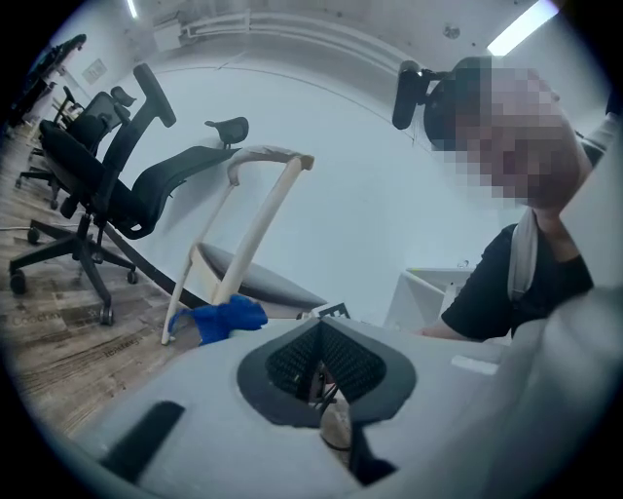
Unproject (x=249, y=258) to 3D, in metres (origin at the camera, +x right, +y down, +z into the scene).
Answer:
(-0.106, 0.018, 0.224)

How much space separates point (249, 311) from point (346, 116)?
1.575m

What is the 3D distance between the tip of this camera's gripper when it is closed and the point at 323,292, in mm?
753

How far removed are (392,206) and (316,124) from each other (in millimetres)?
883

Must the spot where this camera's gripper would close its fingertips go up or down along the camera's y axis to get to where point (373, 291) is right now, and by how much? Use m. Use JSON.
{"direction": "down", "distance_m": 0.233}

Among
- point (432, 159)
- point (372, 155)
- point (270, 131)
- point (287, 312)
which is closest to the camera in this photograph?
point (287, 312)

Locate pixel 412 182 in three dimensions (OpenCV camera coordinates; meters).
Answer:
(0.838, -0.563, 1.086)

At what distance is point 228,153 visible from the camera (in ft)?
2.054

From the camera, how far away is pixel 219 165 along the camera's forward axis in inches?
31.42

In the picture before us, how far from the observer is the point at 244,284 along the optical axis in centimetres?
23.2

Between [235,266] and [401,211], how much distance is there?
3.794 feet

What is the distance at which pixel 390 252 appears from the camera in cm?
94.9

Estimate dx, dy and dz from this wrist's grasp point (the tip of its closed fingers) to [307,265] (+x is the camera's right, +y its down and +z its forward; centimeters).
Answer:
(-5.7, 5.0, 72.3)

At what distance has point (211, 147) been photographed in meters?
0.780

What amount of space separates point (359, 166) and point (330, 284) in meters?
0.867

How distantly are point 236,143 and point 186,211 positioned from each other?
574mm

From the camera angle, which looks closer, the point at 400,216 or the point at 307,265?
the point at 307,265

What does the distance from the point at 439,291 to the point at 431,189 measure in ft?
3.071

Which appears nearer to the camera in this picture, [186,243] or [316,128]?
[186,243]

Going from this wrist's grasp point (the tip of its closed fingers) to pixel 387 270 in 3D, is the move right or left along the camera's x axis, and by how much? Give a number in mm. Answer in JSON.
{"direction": "right", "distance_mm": 479}

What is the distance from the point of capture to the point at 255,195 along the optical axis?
828mm

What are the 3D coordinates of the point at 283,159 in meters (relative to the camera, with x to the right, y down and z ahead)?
(-0.060, -0.167, 0.252)

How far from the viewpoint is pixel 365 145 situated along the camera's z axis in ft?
3.394

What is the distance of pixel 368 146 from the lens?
104.0 cm

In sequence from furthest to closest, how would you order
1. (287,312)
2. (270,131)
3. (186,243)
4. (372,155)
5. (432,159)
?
(432,159)
(372,155)
(270,131)
(186,243)
(287,312)

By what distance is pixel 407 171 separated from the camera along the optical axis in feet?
3.591

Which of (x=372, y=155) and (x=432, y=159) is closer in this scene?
(x=372, y=155)
